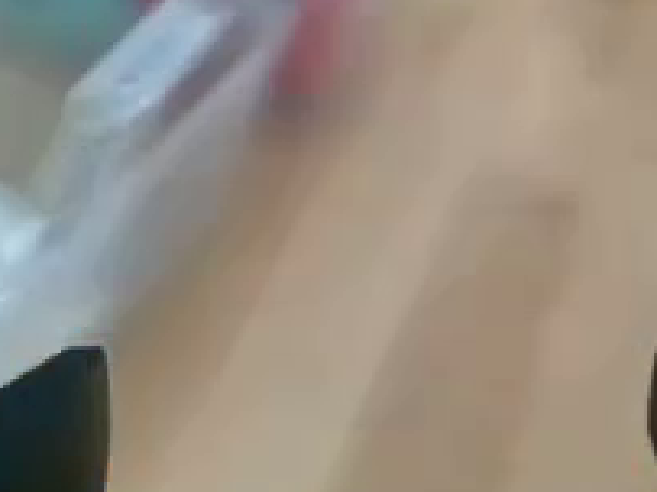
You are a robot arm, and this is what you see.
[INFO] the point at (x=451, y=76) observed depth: 46.7 centimetres
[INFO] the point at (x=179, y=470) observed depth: 30.3 centimetres
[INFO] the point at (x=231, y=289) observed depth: 35.4 centimetres
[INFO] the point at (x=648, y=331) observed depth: 38.1 centimetres
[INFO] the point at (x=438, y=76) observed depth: 46.3 centimetres
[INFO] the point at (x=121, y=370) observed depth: 32.2 centimetres
